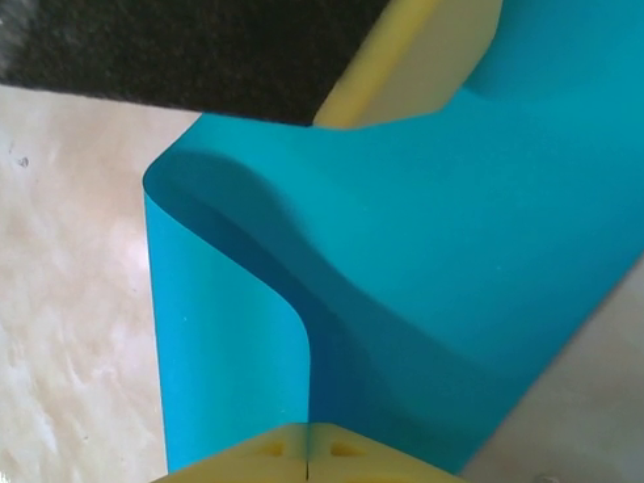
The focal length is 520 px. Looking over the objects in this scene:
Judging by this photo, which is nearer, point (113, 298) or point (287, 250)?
point (287, 250)

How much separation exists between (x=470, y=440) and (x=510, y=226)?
4.0 centimetres

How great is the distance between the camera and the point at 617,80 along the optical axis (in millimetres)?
86

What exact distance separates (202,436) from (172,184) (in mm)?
63

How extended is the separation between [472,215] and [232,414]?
70mm

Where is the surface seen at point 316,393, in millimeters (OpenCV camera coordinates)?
(-1, 32, 109)

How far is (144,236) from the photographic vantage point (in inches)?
5.50

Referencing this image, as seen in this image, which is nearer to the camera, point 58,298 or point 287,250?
point 287,250

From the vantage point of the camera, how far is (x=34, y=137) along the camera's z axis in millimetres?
169

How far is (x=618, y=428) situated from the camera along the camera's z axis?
0.083 m

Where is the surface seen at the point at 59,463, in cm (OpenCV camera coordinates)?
(-8.0, 6.8, 15.1)

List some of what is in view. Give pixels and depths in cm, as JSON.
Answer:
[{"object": "sheet", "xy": [230, 330], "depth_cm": 12.0}]

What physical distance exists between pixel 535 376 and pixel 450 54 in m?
0.055

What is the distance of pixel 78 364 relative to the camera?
0.493ft

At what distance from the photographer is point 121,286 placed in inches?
5.64

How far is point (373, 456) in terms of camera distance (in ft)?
0.249

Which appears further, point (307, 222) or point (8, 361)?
point (8, 361)

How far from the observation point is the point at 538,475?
0.290 feet
